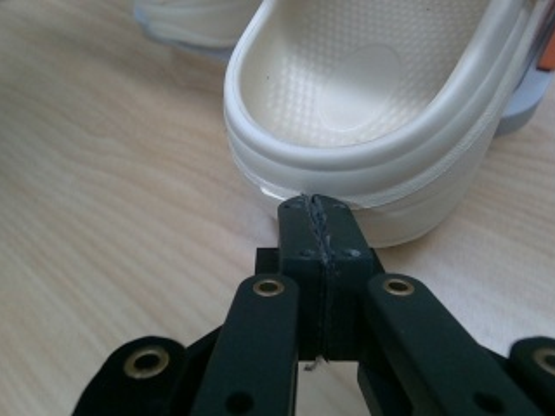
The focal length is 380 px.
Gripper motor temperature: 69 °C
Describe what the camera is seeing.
A white rubbery shoe with a textured insole sits on a light wood-grain surface, just beyond a dark gripper. Part of another pale item shows at the top left, and grey and orange objects are partly visible at the right edge.
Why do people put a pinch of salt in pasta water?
Salt seasons the pasta as it cooks, so it tastes better.
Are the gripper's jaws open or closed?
Closed
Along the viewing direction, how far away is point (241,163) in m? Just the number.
0.126
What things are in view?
White shoe, black gripper, wood-grain surface, part of another pale item, bits of grey and orange objects
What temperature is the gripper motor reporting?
The gripper motor is reporting 69 °C.
